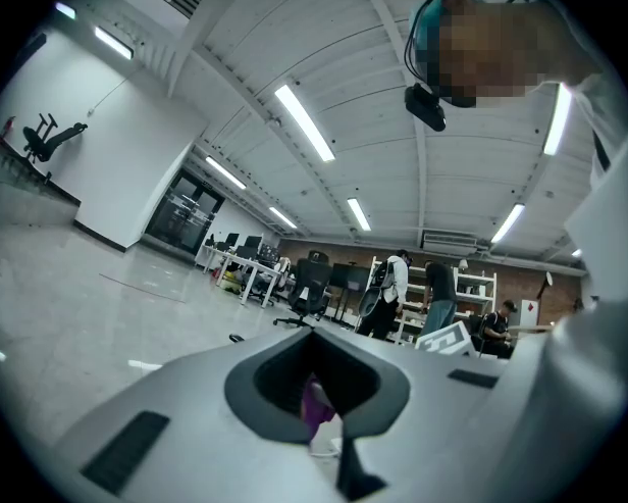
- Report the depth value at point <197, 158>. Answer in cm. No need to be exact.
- 310 centimeters from the camera.
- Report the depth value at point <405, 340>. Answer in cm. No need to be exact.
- 285 centimeters from the camera.
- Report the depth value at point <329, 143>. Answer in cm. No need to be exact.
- 217 centimeters from the camera.
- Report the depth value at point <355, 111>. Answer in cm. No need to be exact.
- 155 centimeters from the camera.
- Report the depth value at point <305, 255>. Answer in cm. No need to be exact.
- 555 centimeters from the camera.
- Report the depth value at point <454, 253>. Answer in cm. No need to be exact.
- 319 centimeters from the camera.
